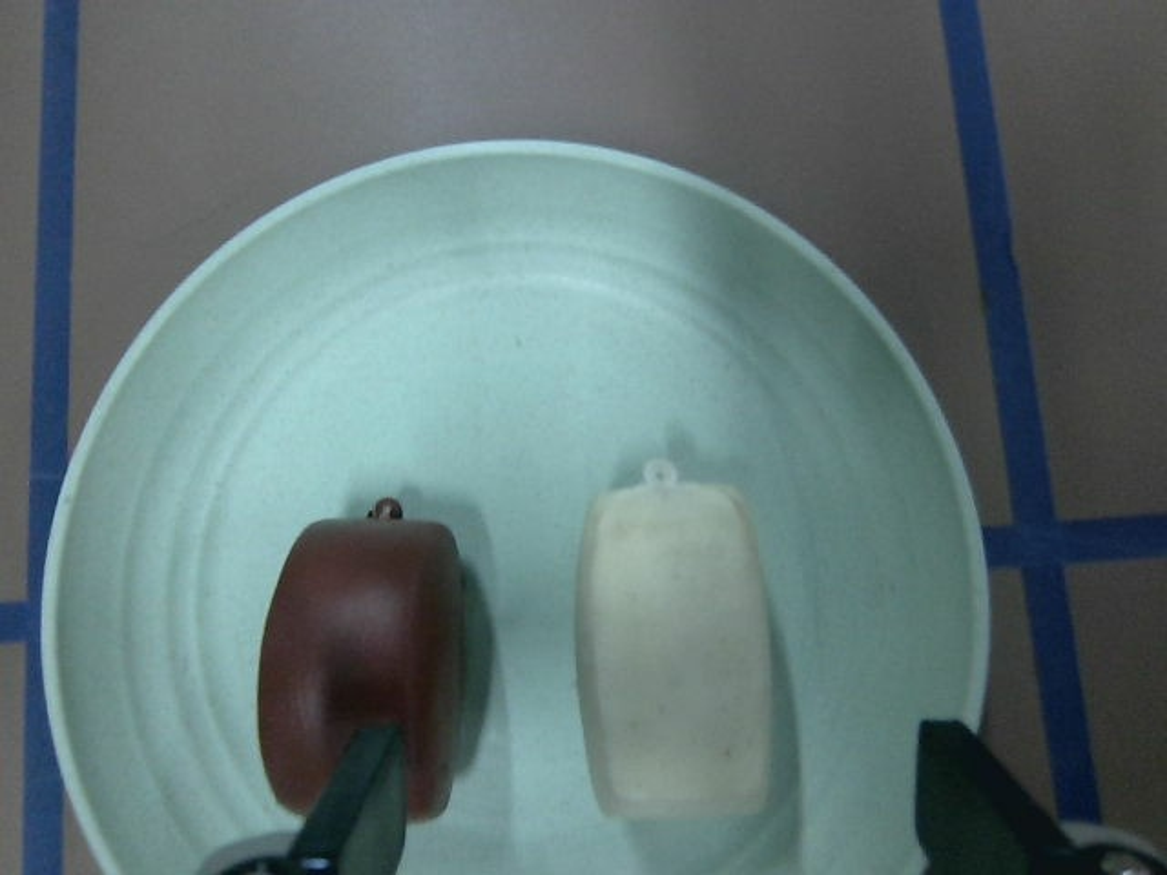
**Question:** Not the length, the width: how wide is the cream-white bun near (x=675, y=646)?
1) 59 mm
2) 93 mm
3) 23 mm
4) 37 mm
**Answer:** 4) 37 mm

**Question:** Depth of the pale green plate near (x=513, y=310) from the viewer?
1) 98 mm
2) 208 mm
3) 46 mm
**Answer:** 2) 208 mm

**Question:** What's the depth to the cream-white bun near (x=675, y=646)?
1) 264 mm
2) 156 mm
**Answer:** 2) 156 mm

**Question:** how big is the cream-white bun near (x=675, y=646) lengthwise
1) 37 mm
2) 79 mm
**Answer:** 2) 79 mm

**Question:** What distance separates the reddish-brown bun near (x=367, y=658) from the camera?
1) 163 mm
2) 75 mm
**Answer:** 1) 163 mm

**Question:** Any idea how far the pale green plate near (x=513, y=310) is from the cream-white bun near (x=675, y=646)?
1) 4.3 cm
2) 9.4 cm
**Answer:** 2) 9.4 cm

